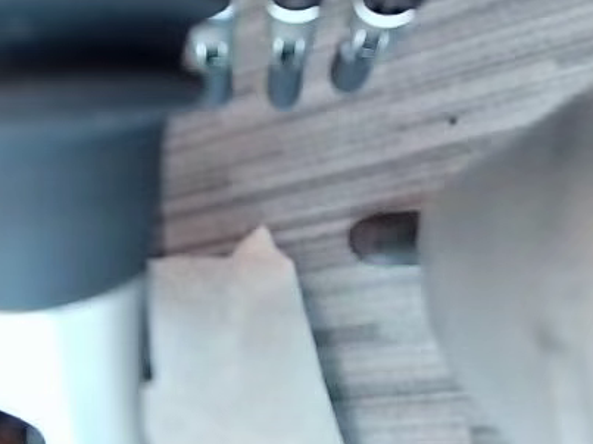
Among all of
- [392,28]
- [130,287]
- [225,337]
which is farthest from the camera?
[225,337]

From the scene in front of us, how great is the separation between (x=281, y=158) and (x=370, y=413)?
325mm

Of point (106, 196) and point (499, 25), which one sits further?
point (499, 25)

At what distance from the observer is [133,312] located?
3.10 inches

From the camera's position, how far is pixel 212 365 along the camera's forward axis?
38.6 centimetres

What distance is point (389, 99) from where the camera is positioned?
58.0cm

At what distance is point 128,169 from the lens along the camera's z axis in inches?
2.28

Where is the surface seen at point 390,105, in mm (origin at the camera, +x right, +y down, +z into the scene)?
(115, -147, 578)

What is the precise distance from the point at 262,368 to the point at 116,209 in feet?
1.324

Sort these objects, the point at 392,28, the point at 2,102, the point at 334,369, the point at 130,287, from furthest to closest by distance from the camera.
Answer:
1. the point at 334,369
2. the point at 392,28
3. the point at 130,287
4. the point at 2,102

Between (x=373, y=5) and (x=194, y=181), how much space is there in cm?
51.9

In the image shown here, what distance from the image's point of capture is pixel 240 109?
618 millimetres

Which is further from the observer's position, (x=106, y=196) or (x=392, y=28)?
(x=392, y=28)

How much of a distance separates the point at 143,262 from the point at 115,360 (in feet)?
0.070

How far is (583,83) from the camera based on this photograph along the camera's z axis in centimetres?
54.0

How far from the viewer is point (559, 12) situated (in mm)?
555

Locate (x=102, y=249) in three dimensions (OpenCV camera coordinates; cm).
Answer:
(-2.9, 0.4, 6.4)

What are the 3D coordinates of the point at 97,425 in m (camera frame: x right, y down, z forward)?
(-0.038, 0.039, 0.083)

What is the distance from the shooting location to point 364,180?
571 mm

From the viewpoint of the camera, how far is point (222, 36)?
0.426 ft

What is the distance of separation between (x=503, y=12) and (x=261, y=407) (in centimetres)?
52.5

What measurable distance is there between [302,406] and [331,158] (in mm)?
295

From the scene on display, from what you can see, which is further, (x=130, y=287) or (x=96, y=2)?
(x=130, y=287)
